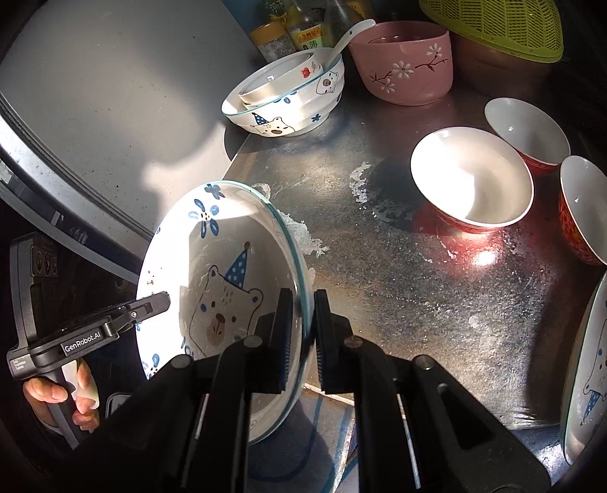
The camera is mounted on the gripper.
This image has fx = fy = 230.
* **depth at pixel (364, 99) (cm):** 31.6
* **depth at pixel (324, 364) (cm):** 7.0
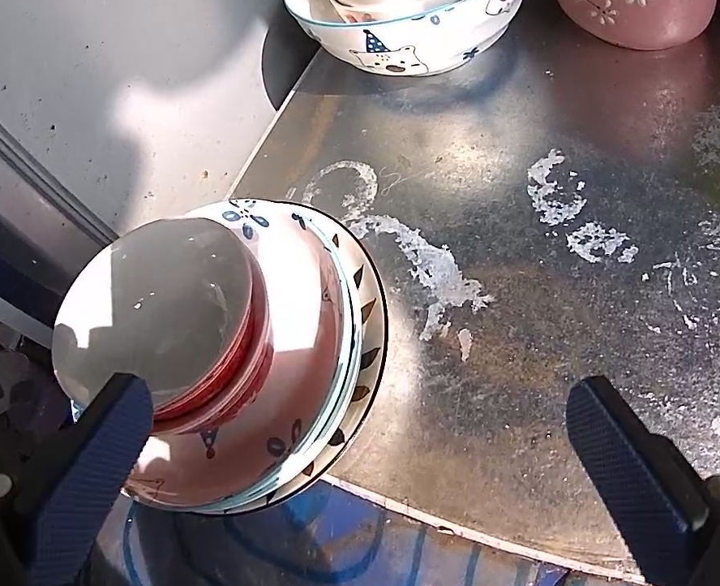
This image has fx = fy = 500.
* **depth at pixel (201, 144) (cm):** 41.3
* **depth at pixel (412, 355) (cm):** 27.7
